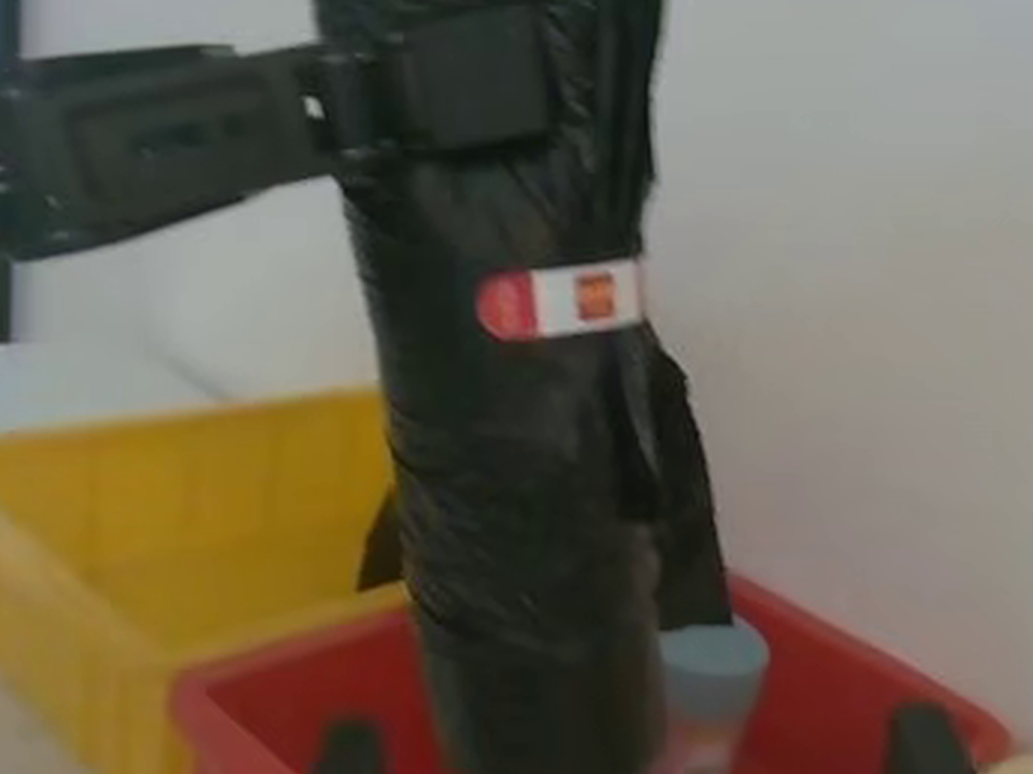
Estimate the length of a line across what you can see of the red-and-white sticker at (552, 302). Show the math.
Real size: about 2.7 cm
Edges: (478, 310), (641, 293)
Size in pixels = sqrt((641 - 478)^2 + (310 - 293)^2) = 164 px
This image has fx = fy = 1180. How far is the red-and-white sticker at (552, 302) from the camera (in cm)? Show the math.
Distance = focal length * real size / size in pixels = 1180 * 2.7 / 164 = 19.4 cm
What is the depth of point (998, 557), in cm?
42.6
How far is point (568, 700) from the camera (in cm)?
20.3
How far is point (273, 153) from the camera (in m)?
0.169
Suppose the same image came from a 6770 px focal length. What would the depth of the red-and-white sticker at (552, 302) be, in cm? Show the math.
Distance = focal length * real size / size in pixels = 6770 * 2.7 / 164 = 111.5 cm
